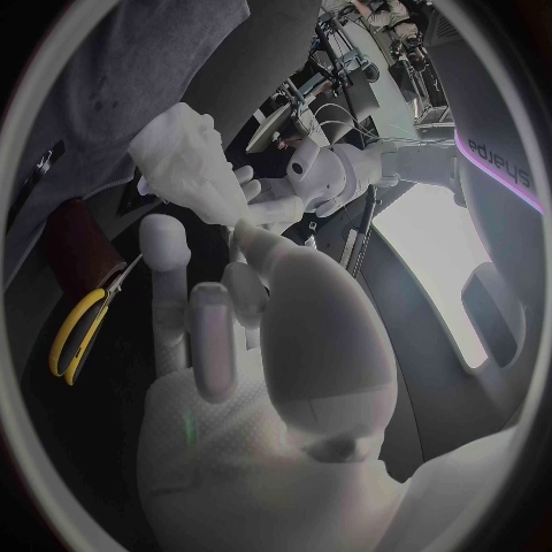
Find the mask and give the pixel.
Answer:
(189, 153)

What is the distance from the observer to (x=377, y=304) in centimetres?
145.6

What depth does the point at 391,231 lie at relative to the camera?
62.69 inches

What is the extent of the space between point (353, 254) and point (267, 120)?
3.826 ft

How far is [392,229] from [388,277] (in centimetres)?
54.9

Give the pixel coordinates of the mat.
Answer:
(105, 69)

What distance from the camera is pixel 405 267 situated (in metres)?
1.27

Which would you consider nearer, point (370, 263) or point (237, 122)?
point (237, 122)

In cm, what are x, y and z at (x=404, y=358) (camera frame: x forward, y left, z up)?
(98.4, -115.2, -57.8)

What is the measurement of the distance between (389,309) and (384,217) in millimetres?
1097

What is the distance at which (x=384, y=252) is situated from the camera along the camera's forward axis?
163.6cm

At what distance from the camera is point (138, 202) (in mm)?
254

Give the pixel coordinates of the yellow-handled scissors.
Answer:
(78, 331)

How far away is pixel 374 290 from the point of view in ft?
5.14

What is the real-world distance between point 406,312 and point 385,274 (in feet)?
1.56

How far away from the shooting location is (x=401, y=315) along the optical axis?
1.17 meters

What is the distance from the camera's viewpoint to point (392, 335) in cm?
117.2

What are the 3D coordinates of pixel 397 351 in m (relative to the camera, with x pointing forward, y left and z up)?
(1.066, -1.133, -0.549)
